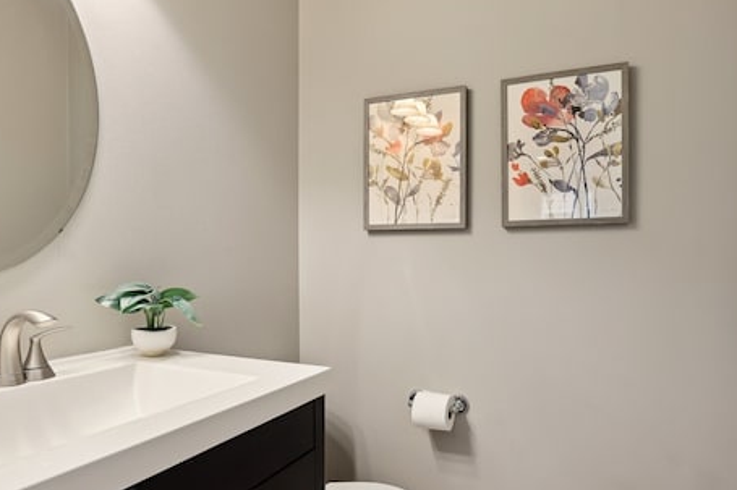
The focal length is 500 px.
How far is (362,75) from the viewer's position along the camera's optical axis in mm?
2007

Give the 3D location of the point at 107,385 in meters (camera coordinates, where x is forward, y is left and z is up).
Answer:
(1.11, 0.57, -0.31)

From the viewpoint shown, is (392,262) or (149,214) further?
(392,262)

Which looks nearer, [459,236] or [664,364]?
[664,364]

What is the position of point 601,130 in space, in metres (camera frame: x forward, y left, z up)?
(1.59, -0.74, 0.36)

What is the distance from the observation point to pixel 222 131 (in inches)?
67.5

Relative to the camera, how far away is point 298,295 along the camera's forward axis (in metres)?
2.09

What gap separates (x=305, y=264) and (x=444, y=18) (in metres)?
1.07

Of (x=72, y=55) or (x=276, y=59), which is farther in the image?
(x=276, y=59)

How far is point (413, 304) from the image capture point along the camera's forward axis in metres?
1.87

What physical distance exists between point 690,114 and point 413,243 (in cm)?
97

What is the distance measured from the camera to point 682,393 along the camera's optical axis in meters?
1.48

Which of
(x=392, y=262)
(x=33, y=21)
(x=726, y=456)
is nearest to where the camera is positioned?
(x=33, y=21)

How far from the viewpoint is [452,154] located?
71.1 inches

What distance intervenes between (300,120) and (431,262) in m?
0.82

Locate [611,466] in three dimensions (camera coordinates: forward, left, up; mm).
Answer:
(1556, -790, -722)

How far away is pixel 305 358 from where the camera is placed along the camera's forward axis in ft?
6.80

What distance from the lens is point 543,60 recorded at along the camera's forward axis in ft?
5.58

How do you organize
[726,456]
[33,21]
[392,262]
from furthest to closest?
1. [392,262]
2. [726,456]
3. [33,21]

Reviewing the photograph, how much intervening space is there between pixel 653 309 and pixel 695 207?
331mm

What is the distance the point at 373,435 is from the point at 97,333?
1.09m

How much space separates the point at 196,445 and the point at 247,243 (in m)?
1.08

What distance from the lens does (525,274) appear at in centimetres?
170
